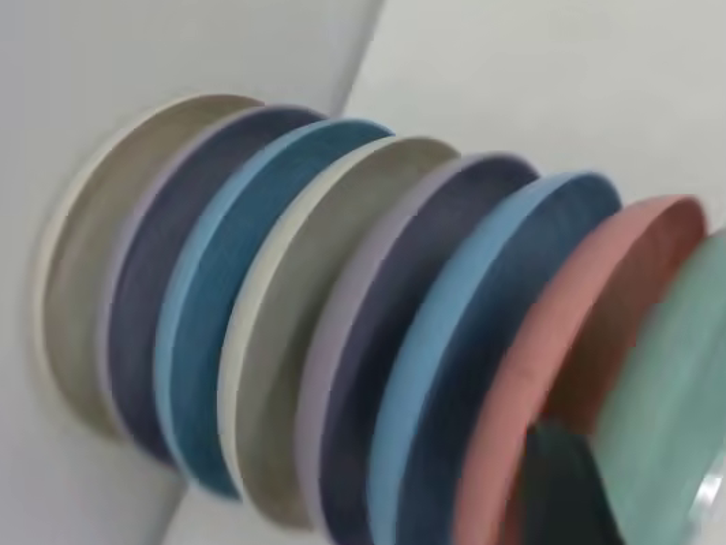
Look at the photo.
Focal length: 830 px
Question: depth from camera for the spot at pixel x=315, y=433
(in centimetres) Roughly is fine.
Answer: The spot at pixel x=315, y=433 sits about 30 centimetres away.

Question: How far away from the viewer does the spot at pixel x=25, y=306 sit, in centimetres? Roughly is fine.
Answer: Its depth is about 36 centimetres.

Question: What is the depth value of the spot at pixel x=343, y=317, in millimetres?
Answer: The camera is 297 millimetres from the spot at pixel x=343, y=317.

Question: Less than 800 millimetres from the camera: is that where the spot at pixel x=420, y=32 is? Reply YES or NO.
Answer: YES.

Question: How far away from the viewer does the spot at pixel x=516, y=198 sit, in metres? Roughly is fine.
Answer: Its depth is about 0.31 metres.

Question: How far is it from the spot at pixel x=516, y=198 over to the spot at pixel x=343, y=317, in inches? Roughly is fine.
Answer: 3 inches or so.

